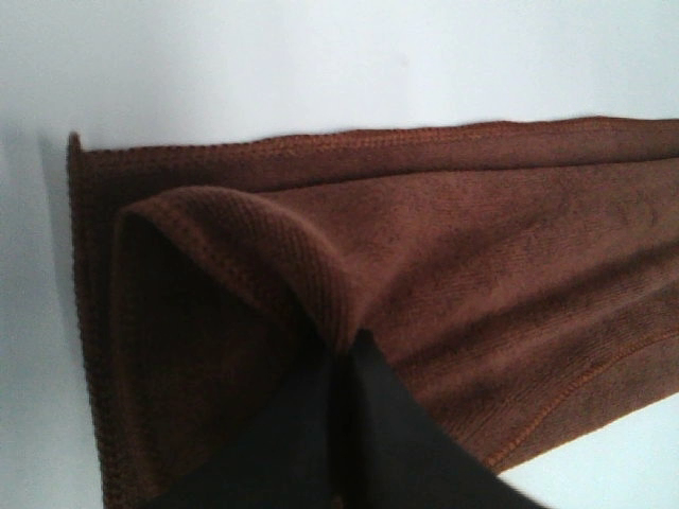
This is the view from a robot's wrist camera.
Straight-line distance, point column 31, row 328 to the towel at column 317, row 287: 7 centimeters.
The estimated depth of point column 27, row 367 from the camera is 12 centimeters.
Comparing how far the towel at column 317, row 287 and point column 499, row 238 are from the camera, the nearer is the towel at column 317, row 287.
From the lens, point column 504, row 256 is about 19 centimeters away.
